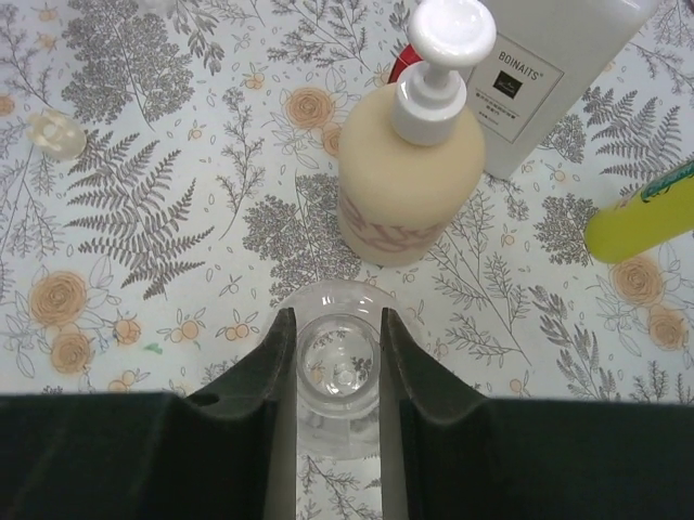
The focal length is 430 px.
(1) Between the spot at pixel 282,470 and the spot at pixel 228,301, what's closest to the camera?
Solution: spot at pixel 282,470
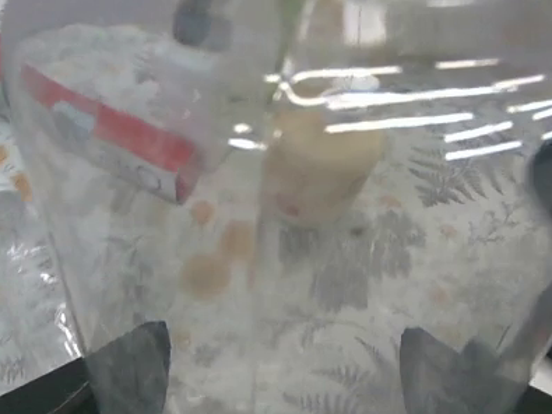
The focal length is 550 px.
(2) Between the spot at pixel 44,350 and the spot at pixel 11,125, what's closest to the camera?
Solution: spot at pixel 44,350
